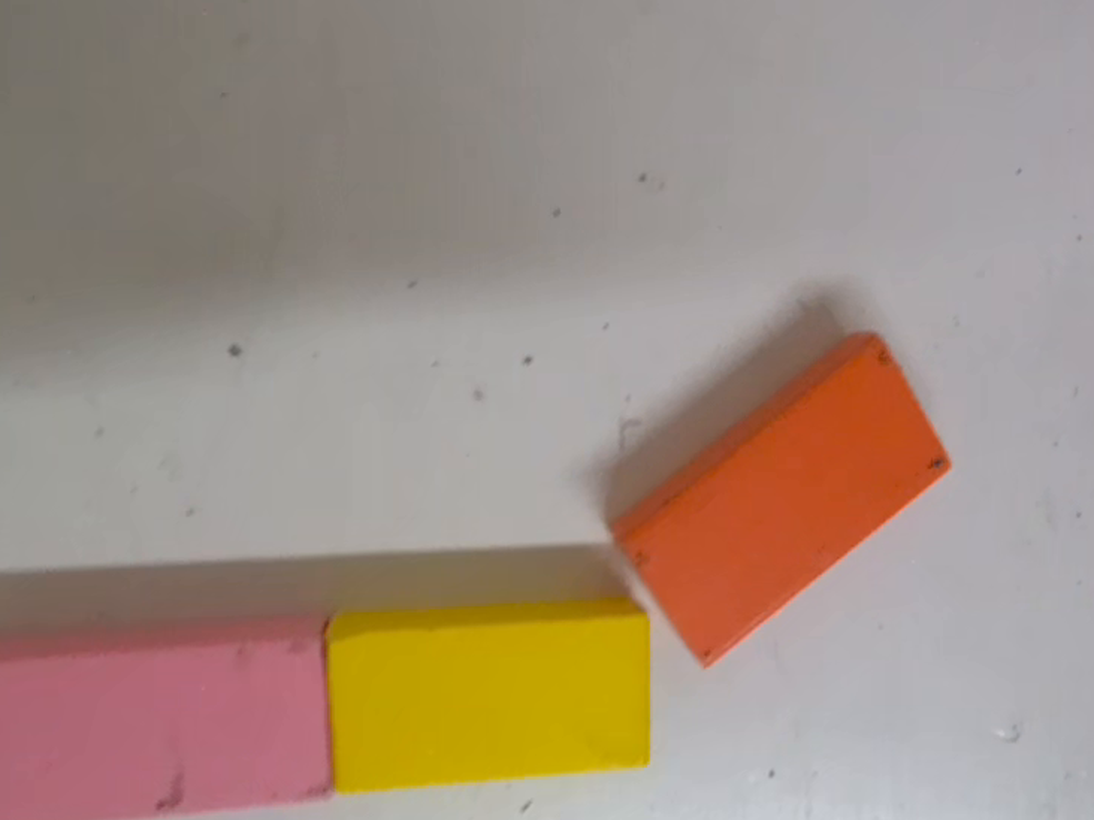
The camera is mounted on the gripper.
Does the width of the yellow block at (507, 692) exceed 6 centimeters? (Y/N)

N.

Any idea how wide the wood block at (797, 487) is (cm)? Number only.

3.0

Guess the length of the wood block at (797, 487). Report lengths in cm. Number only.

5.9

